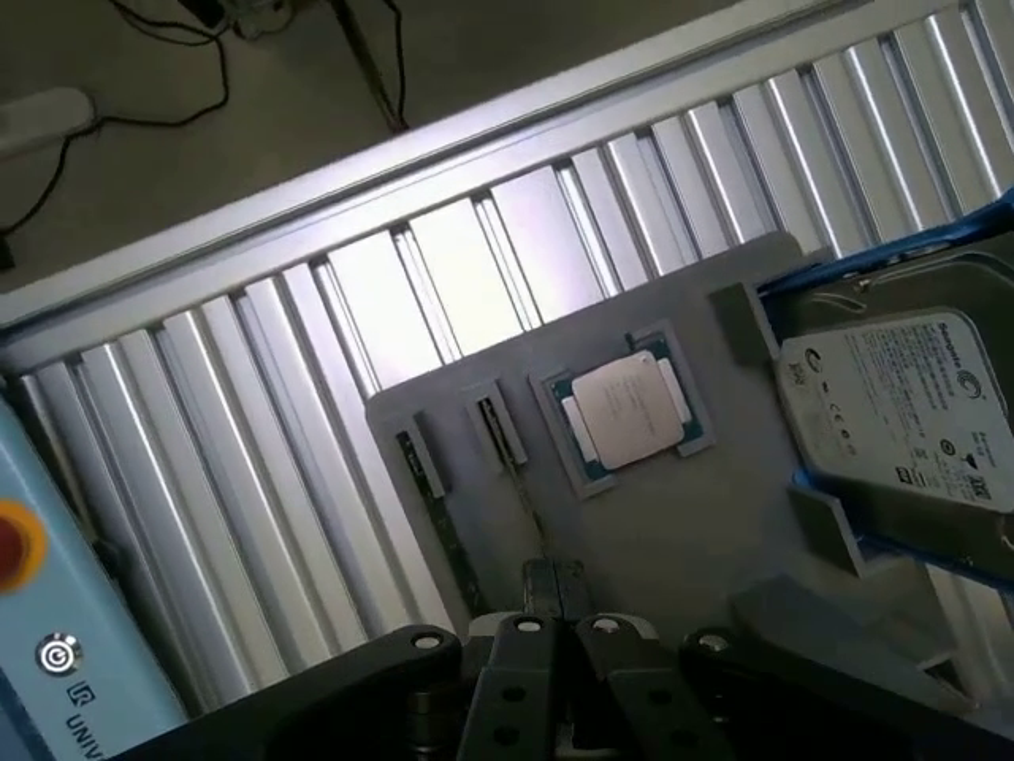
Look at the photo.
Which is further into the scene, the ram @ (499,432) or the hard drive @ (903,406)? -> The farther one is the ram.
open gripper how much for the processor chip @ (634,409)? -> My estimate is 3.8 cm.
